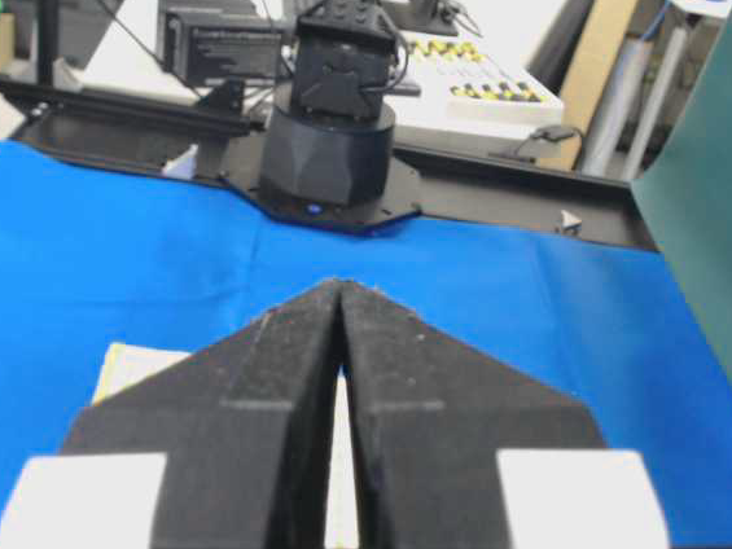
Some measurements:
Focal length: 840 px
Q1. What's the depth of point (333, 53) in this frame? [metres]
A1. 0.617 meters.

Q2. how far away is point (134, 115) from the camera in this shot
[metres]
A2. 0.866 meters.

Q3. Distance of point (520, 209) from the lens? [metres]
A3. 0.870 meters.

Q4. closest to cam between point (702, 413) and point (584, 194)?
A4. Point (702, 413).

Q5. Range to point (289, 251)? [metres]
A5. 0.655 meters.

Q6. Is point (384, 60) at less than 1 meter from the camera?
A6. Yes.

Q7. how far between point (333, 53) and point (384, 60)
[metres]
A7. 0.038 meters.

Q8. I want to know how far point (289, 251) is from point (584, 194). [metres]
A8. 0.400 meters.

